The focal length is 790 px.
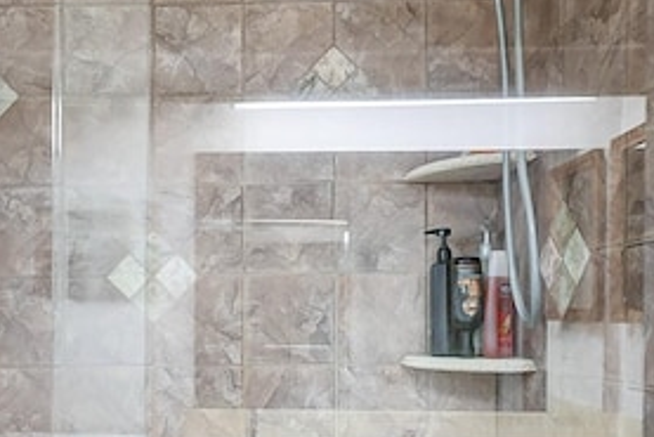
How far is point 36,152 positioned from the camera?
4.55ft

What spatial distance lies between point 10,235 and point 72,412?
42 centimetres

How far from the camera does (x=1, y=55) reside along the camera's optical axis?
1384mm

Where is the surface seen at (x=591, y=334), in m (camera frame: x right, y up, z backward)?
(0.37, -0.17, -1.13)

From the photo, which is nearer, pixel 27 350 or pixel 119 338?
pixel 119 338

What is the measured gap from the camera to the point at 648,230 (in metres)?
1.02

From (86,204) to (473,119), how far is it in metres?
0.63

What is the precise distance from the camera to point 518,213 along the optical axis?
1.28m

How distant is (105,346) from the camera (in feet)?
3.62

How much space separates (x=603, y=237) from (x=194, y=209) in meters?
0.61

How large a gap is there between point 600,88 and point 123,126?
672 mm

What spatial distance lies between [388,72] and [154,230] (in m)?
0.47

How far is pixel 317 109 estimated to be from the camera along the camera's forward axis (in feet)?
4.44

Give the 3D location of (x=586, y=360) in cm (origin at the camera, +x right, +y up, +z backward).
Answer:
(36, -20, -113)

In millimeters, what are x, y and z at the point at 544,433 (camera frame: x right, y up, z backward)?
(321, -322, -1176)

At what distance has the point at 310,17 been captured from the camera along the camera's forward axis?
1.38 m

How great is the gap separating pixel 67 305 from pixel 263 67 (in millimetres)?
525

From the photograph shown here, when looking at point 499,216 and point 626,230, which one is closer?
point 626,230

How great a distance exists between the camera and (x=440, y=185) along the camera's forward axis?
1.32 m

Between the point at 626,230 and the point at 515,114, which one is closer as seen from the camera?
the point at 626,230

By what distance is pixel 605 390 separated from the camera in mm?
1081
